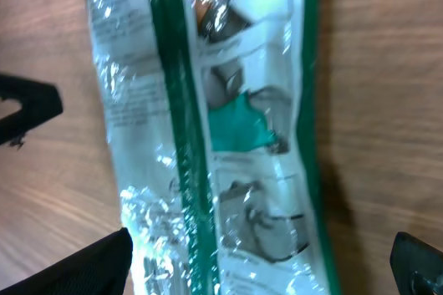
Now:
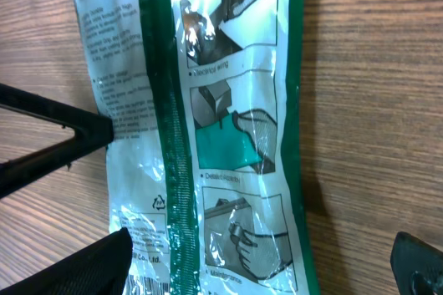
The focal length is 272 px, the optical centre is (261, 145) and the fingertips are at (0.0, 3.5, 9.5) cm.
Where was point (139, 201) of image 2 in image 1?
[153, 185]
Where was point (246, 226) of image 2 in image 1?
[261, 208]
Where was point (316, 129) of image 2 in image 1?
[334, 105]
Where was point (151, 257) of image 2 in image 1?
[170, 239]
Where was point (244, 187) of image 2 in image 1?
[258, 169]
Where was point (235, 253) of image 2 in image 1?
[251, 235]
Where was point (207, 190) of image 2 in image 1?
[221, 173]
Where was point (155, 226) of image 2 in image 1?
[173, 209]
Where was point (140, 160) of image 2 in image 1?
[149, 146]
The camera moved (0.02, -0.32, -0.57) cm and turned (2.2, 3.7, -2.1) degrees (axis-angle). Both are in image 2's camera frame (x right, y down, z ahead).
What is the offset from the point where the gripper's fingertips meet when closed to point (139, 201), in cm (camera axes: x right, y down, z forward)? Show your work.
Match in image 1: (153, 185)
Lens distortion: small
With the camera's turn undone = (153, 185) rotated by (-2.2, -3.7, 2.1) degrees = (130, 193)
Disparity in x = 130 - 139 = -9 px, too small to triangulate
Depth by eye ~ 15.0 cm
Right of the camera = (x - centre x) * depth / focal length = (139 - 261) * 15.0 / 272 = -6.7 cm
Down from the camera = (y - centre y) * depth / focal length = (201 - 145) * 15.0 / 272 = 3.1 cm
Offset = (right, down, depth) - fingertips = (-6.7, 3.1, 15.0) - (0.0, 3.5, 9.5) = (-6.7, -0.4, 5.5) cm
Between the fingers? no
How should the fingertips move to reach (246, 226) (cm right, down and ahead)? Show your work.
Match in image 1: (261, 208)
Lens distortion: small
With the camera's turn undone = (261, 208) rotated by (-2.2, -3.7, 2.1) degrees = (241, 219)
Disparity in y = 219 - 226 = -7 px, too small to triangulate
Depth by eye ~ 11.4 cm
Right of the camera = (x - centre x) * depth / focal length = (246 - 261) * 11.4 / 272 = -0.6 cm
Down from the camera = (y - centre y) * depth / focal length = (226 - 145) * 11.4 / 272 = 3.4 cm
Offset = (right, down, depth) - fingertips = (-0.6, 3.4, 11.4) - (0.0, 3.5, 9.5) = (-0.6, -0.1, 1.9) cm
Between the fingers? no
